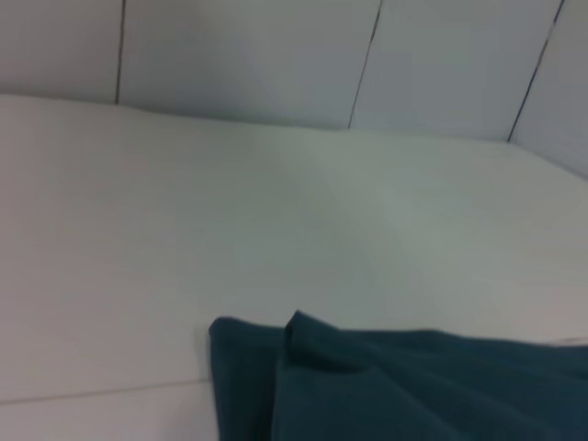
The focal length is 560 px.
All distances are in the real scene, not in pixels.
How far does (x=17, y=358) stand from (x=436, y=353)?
0.936 feet

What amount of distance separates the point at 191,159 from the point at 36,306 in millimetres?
338

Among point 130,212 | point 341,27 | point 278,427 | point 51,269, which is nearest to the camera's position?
point 278,427

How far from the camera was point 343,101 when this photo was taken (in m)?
0.959

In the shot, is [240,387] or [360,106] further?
[360,106]

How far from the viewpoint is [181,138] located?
2.460 feet

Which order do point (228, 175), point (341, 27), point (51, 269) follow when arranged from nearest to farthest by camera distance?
point (51, 269), point (228, 175), point (341, 27)

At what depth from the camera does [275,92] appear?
2.973 feet

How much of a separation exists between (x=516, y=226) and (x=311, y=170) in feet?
0.879

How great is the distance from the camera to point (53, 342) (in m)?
0.352

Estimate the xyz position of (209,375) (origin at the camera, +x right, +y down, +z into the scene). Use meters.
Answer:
(-0.050, 0.095, 0.353)

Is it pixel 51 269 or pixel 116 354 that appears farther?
pixel 51 269

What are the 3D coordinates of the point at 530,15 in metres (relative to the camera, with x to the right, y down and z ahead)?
(0.438, -0.379, 1.020)

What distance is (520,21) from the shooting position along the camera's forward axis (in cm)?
101.9

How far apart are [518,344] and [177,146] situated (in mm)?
463

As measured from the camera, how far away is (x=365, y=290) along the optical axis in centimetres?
48.5

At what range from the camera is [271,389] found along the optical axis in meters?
0.348

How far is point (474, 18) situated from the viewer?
3.218 ft

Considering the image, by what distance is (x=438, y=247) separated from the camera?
59.9cm

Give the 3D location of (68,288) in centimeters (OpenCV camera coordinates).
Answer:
(-15.7, 4.6, 40.4)

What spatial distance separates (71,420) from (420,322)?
0.273 metres

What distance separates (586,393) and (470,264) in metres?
0.187

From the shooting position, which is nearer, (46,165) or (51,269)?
(51,269)
